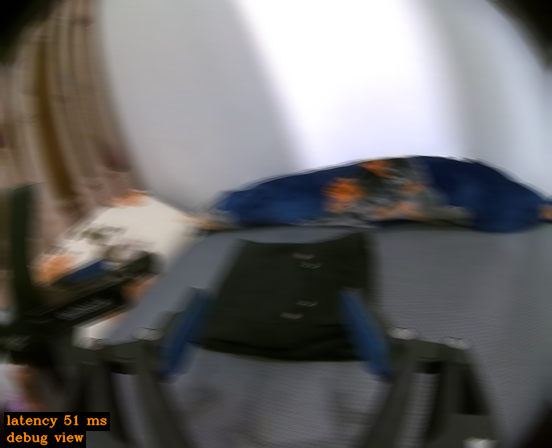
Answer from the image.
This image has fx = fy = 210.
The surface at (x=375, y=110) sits 346mm from the camera.
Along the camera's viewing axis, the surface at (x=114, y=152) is 667mm out.
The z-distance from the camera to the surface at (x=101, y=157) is 622mm.
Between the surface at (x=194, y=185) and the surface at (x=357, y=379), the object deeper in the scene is the surface at (x=194, y=185).
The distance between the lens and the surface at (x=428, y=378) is 142mm.
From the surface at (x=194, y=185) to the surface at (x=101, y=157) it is 472mm.
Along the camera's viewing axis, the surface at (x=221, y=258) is 475mm out.
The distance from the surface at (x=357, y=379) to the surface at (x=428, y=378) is 83mm.
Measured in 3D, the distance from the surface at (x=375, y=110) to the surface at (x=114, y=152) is 954mm.
